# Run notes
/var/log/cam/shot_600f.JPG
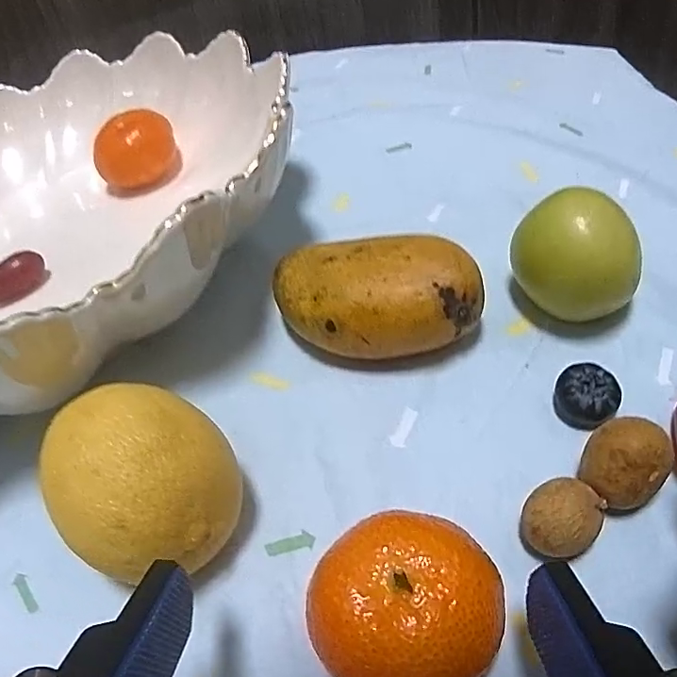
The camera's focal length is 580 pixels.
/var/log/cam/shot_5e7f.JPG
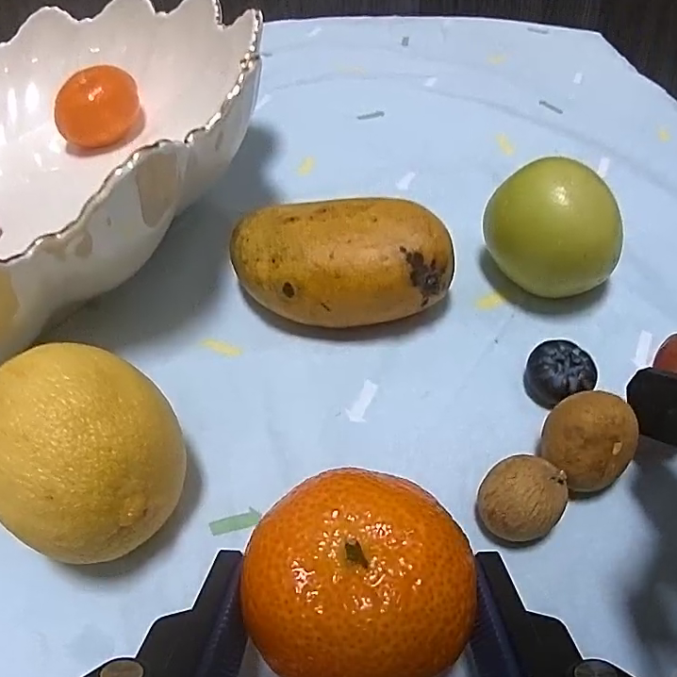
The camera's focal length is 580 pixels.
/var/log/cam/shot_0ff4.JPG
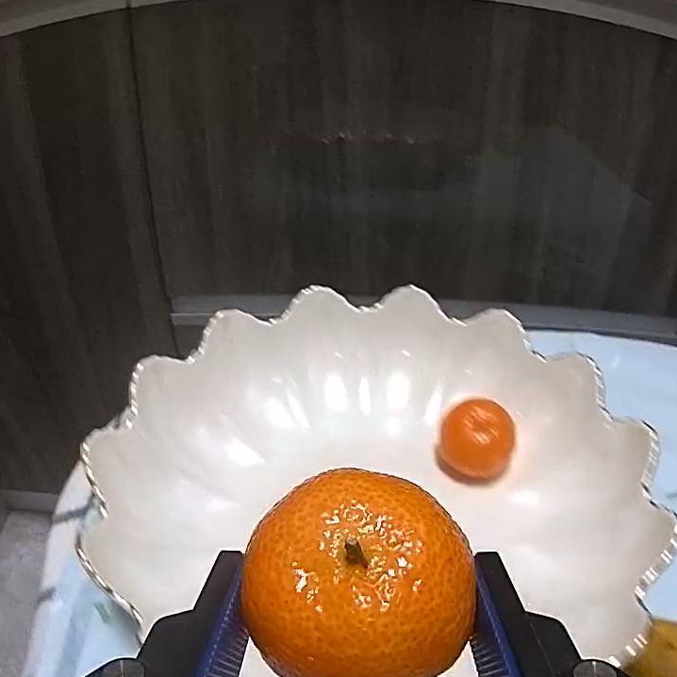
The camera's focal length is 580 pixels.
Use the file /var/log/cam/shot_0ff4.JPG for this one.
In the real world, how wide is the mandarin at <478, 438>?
4.6 cm
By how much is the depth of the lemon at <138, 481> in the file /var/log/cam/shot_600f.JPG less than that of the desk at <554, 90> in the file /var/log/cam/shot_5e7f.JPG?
15.6 cm
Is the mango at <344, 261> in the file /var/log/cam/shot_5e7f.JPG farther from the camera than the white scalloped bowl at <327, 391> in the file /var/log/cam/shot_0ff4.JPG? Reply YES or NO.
NO
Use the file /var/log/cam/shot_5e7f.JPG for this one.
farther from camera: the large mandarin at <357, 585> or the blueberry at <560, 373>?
the blueberry
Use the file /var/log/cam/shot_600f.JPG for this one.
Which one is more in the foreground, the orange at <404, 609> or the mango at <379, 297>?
the orange
